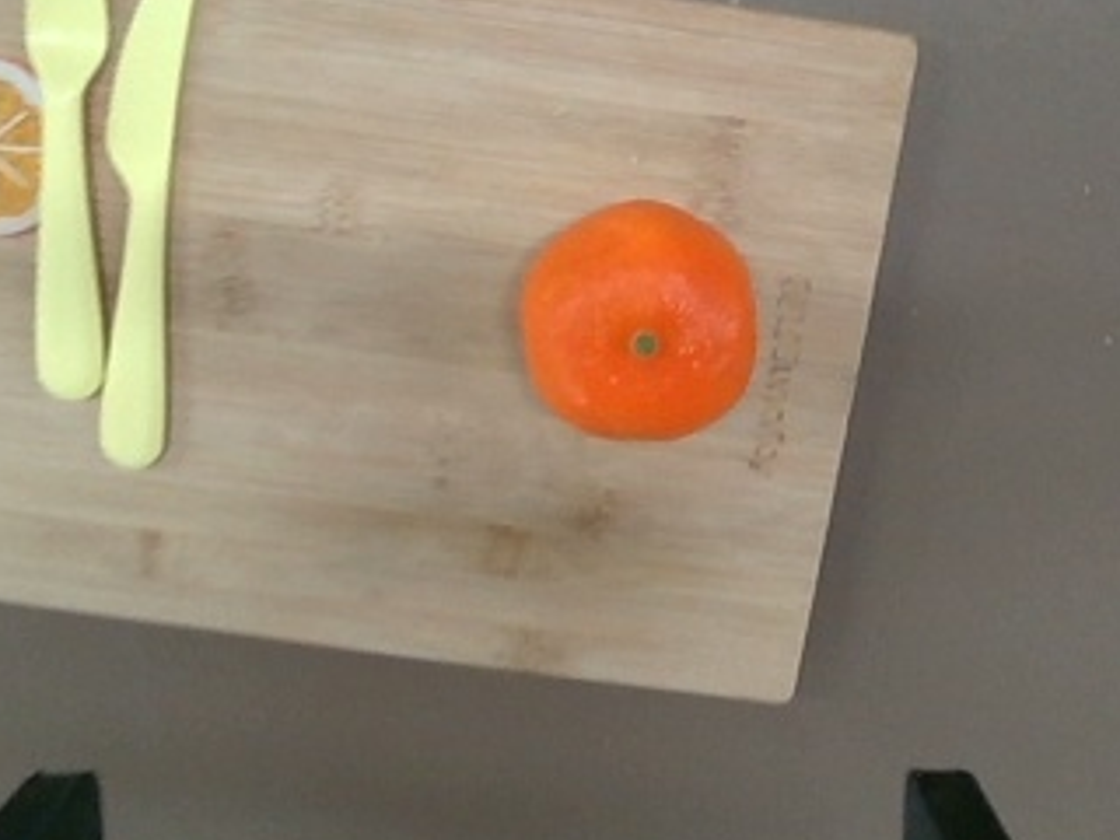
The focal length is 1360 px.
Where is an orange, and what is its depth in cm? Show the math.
Pixel: (638, 316)
Endpoints: (638, 201), (638, 439)
Size in the image = 439 - 201 = 238 px
Physical size: about 7.1 cm
Depth = focal length * physical size / size in the image = 1360 * 7.1 / 238 = 40.6 cm
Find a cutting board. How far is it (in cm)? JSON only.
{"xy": [365, 484], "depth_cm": 46.6}
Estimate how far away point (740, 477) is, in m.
0.47
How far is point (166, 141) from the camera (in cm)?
43.5
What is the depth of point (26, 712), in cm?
49.3
